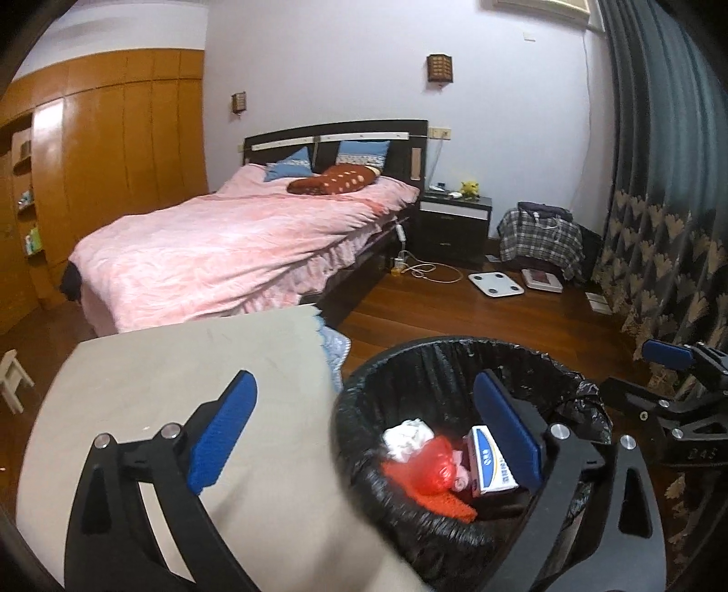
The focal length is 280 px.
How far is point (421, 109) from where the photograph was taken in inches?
71.03

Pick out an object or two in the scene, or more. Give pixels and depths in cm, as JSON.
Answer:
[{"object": "table", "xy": [173, 374], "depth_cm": 34.5}]

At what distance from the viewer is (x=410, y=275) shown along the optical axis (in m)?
1.790

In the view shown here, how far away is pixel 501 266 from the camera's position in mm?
1901

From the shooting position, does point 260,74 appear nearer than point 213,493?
No

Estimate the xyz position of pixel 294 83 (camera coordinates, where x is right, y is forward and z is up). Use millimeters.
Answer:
(-701, 2071, 2097)

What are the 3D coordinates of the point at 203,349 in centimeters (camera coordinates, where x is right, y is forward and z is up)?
(-26.8, 40.1, -8.3)

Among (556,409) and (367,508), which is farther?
(556,409)

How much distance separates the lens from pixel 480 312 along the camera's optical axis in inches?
55.31

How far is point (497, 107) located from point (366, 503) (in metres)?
2.321

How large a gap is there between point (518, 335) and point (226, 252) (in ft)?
4.227

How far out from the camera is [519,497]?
24.7cm

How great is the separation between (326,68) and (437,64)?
1.022m

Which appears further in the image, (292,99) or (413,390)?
(292,99)

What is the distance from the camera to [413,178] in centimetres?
203.6

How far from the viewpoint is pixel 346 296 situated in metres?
1.303

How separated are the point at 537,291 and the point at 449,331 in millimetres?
820

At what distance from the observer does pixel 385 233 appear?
5.309ft
